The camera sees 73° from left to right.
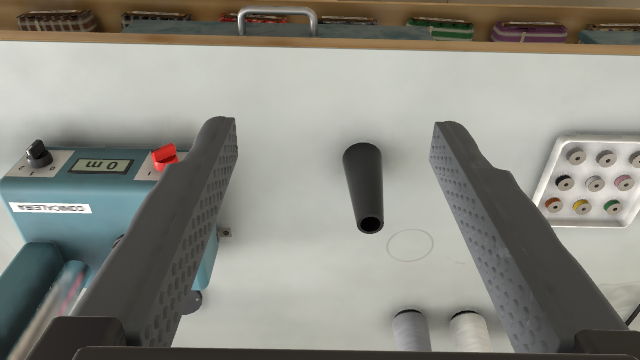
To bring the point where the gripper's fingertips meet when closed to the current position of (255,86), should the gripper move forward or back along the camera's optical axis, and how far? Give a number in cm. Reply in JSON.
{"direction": "forward", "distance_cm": 33.4}

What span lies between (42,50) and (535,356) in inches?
22.03

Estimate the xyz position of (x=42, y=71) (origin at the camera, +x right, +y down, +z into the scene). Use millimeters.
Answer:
(-314, -123, 492)

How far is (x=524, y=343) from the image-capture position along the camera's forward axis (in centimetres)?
9.1

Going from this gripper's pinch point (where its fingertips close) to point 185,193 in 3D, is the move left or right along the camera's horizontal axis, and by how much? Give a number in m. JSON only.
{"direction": "left", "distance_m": 0.041}

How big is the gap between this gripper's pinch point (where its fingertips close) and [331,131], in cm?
37.2

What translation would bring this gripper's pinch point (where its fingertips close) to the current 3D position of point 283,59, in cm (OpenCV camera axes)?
(-4.6, -11.8, 31.4)

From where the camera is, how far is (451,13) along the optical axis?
3.521 feet

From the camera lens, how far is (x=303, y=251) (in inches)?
26.17

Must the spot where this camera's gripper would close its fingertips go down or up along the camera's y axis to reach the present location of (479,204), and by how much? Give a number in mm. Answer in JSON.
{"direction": "down", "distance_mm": 22}

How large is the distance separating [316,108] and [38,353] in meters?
0.464

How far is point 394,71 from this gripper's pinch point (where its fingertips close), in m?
0.348

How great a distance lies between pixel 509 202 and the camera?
4.49 inches

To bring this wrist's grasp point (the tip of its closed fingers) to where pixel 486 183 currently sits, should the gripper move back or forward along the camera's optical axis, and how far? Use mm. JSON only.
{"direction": "back", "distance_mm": 44}

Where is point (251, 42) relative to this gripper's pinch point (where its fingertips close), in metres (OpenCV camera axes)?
(-0.081, -0.136, 0.313)

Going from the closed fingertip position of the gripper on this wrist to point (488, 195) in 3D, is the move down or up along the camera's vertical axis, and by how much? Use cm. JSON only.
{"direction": "down", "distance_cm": 2.0}

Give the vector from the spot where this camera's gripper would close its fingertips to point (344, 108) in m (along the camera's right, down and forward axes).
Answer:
(0.024, -0.069, 0.350)

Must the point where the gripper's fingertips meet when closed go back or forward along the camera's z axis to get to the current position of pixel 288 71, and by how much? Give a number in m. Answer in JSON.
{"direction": "forward", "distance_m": 0.322}

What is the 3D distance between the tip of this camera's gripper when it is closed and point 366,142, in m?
0.384

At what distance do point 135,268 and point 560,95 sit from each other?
0.537 meters
